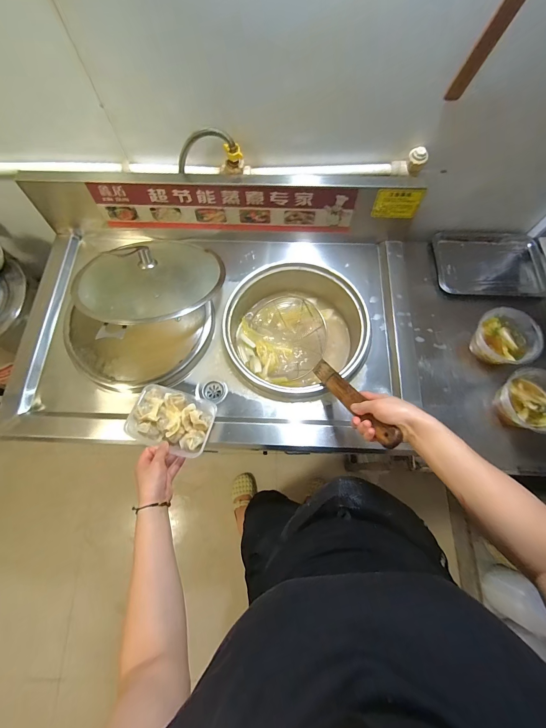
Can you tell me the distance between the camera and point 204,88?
1.918 feet

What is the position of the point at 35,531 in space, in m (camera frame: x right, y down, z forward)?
(-0.907, 0.640, 1.163)

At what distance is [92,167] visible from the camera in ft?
2.219

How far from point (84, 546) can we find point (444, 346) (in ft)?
4.693

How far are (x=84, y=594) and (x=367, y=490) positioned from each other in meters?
1.236

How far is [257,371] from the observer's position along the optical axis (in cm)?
74.8

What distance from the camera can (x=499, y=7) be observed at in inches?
16.98

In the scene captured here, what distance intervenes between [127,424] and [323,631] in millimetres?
492

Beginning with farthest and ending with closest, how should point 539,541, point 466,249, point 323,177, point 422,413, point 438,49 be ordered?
point 466,249
point 323,177
point 438,49
point 422,413
point 539,541

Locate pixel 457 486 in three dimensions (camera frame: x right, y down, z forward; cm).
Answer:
(23.8, 15.8, 39.3)

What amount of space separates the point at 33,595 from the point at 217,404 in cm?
122.3

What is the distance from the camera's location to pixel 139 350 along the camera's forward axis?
0.671 m

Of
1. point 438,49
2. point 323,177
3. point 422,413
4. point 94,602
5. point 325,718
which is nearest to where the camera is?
point 325,718

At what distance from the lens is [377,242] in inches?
30.88

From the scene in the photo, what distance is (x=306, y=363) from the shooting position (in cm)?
77.4

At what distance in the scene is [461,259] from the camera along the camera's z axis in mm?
854

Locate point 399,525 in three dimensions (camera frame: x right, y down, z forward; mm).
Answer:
(197, 252, 475)

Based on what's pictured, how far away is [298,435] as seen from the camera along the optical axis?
0.632m

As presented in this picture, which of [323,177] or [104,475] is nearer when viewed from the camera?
[323,177]

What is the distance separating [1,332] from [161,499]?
2.235 feet

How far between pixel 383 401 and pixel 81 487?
4.174 ft

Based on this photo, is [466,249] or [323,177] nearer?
[323,177]
